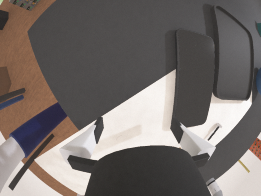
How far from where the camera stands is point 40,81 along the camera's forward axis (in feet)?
3.008

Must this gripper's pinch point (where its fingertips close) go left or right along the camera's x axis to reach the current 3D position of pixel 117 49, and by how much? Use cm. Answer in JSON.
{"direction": "left", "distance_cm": 2.5}

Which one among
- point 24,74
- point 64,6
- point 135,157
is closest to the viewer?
point 135,157

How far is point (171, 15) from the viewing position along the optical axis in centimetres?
10.0

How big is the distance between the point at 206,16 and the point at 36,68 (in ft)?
5.050

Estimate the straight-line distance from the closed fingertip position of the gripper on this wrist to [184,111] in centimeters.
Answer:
6.9

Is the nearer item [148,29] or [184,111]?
[148,29]

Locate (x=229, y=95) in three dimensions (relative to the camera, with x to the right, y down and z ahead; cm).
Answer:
(19.0, -0.4, 13.2)

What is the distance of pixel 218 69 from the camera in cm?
11.0

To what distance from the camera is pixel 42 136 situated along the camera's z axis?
241 mm

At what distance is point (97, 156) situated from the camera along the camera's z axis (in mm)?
160

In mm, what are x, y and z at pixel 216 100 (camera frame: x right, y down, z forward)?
(153, 5, 137)

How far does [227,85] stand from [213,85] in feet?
0.173

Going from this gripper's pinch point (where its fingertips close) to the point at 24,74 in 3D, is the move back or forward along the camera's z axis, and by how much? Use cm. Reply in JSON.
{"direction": "forward", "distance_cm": 74.9}

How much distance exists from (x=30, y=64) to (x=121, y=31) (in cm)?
153.6

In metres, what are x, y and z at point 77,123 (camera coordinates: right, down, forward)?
(-0.082, 0.040, 0.140)

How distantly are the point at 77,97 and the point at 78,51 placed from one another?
62 mm

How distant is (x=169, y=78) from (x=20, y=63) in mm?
1874

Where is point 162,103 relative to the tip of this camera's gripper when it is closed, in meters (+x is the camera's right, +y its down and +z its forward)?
(0.035, -0.024, 0.014)

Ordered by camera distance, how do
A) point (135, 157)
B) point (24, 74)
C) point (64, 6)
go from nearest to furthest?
point (135, 157) < point (64, 6) < point (24, 74)

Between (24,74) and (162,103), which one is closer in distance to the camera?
(162,103)

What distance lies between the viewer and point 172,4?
0.308 feet

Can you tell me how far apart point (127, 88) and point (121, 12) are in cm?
10.2

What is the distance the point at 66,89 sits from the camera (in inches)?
4.92

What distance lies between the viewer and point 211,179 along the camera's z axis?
23.8 cm

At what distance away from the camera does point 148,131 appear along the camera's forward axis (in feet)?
0.480
